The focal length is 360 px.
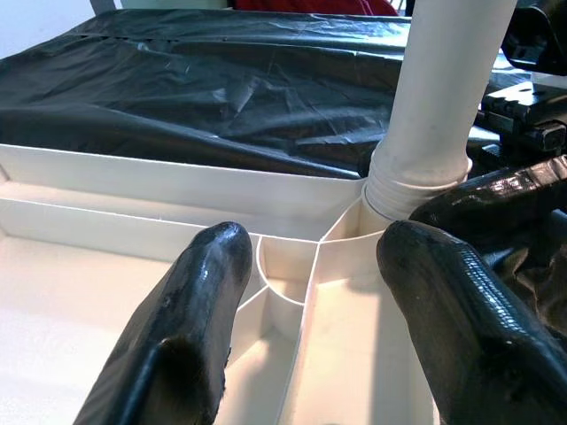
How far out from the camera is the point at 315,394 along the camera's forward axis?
137mm

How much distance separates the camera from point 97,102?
0.340 metres

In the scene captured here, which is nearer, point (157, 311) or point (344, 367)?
point (157, 311)

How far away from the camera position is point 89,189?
23.9 centimetres

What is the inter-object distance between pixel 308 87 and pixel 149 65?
19.5cm

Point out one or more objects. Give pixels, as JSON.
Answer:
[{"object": "leg", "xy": [443, 88]}]

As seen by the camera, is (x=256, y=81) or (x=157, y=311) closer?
(x=157, y=311)

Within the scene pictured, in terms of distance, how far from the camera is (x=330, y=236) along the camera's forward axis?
179 mm

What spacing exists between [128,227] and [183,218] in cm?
3.5

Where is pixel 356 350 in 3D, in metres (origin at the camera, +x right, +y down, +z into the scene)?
(0.029, 0.057, 0.150)

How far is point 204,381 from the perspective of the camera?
0.201 feet

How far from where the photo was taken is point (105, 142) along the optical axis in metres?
0.288

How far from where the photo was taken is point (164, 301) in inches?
2.49

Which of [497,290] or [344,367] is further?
[344,367]

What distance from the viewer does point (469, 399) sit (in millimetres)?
61

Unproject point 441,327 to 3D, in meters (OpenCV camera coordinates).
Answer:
(0.029, 0.021, 0.067)

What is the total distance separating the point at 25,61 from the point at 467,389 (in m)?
0.592
